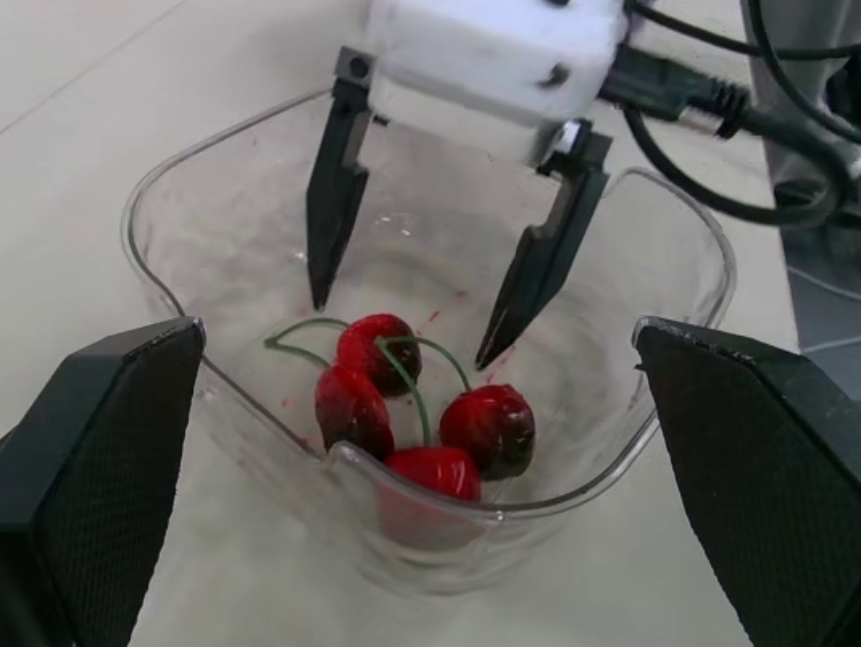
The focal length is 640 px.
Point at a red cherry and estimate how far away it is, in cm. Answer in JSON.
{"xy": [487, 420], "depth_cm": 19.7}
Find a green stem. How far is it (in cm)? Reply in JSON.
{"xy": [381, 342], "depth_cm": 21.7}
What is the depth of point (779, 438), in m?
0.07
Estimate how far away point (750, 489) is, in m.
0.07
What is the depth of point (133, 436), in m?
0.07
